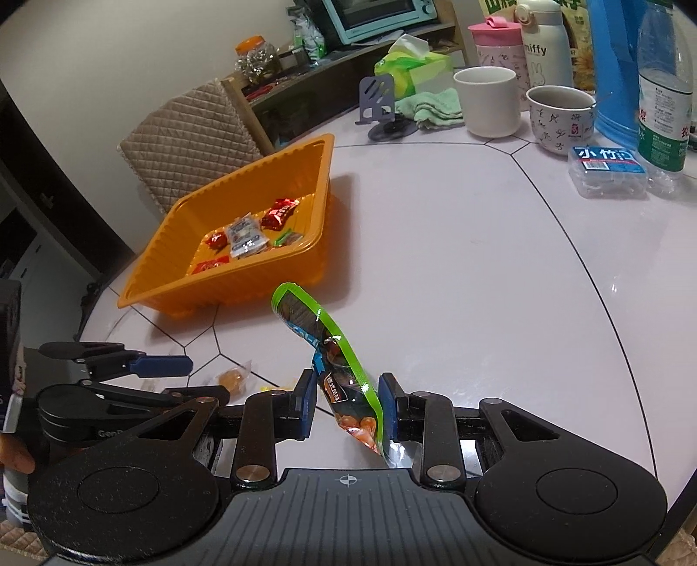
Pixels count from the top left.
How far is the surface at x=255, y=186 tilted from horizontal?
~76 degrees
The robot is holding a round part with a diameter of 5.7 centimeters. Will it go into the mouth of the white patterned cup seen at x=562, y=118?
yes
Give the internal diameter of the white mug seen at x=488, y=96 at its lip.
~7.5 centimeters
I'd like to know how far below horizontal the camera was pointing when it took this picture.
~45 degrees
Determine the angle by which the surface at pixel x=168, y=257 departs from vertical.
~15 degrees
